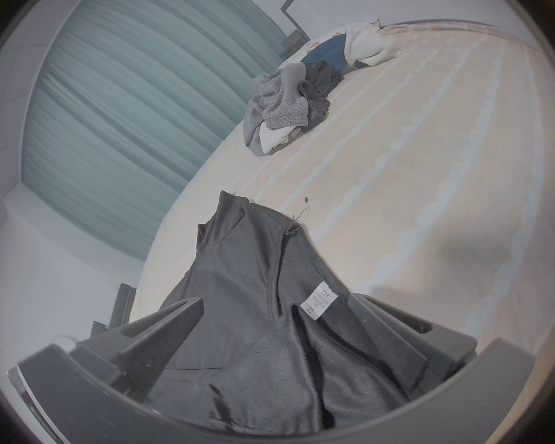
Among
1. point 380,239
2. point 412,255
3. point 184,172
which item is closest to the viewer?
point 412,255

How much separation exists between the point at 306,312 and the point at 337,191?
0.14m

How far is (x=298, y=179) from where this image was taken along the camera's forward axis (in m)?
0.24

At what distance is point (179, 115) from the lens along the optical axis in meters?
1.10

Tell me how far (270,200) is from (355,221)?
147 millimetres

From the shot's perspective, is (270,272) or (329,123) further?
(329,123)

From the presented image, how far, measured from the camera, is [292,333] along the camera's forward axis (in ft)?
0.41

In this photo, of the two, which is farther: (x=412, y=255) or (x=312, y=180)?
(x=312, y=180)

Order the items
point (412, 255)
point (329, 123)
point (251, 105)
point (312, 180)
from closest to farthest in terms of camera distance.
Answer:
point (412, 255)
point (312, 180)
point (329, 123)
point (251, 105)

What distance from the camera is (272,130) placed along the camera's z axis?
311 mm

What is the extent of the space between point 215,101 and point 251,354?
164.0 cm

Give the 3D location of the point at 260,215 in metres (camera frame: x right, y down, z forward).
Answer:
(-0.026, -0.010, 0.242)

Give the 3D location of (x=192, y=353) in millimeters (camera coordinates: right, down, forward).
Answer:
(-141, 223, 204)

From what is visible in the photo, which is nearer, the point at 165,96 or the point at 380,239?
the point at 380,239

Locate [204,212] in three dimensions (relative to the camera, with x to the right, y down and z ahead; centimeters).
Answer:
(-22.5, -2.8, 46.8)

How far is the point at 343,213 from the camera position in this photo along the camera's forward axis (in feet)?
0.54

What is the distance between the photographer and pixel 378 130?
17.9 cm

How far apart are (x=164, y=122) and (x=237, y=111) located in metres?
0.68

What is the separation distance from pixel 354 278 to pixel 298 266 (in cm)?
5.9

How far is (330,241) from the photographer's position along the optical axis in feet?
0.52

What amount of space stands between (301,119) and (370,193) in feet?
0.68

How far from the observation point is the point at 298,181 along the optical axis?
0.24 meters

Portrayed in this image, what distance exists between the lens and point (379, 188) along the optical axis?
0.481 feet
